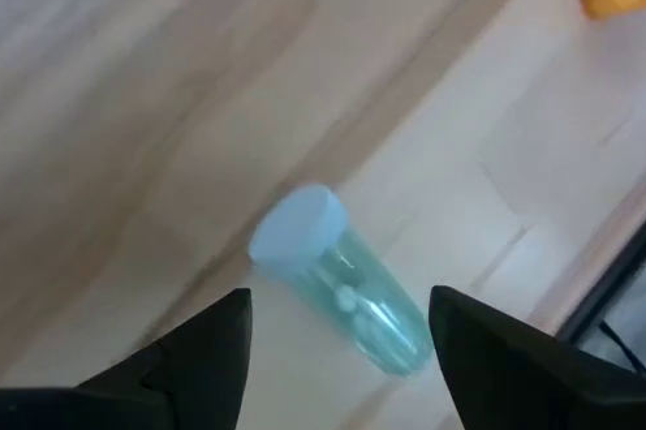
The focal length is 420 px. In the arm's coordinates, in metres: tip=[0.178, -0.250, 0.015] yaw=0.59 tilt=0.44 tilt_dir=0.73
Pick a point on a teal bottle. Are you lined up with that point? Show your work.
Teal bottle: at (340, 297)
Where the gripper would land: (319, 289)
Offset right in the picture: about 0.007 m
Offset up in the picture: about -0.004 m
Picture right, in the arm's axes = (cos(yaw), sin(yaw)) = (cos(0.59), sin(0.59)) = (0.831, 0.556)
Picture up, in the arm's axes = (-sin(yaw), cos(yaw)) = (-0.556, 0.831)
Move = offset right * picture right + offset up * picture up = 0.007 * (0.831, 0.556) + (-0.004) * (-0.556, 0.831) = (0.008, 0.001) m
Target = tip + move = (0.178, -0.250) + (0.008, 0.001) = (0.186, -0.249) m
Distance to move = sqrt(0.008^2 + 0.001^2) = 0.008 m
Lined up (within 0.02 m)? 0.008 < 0.02, so yes
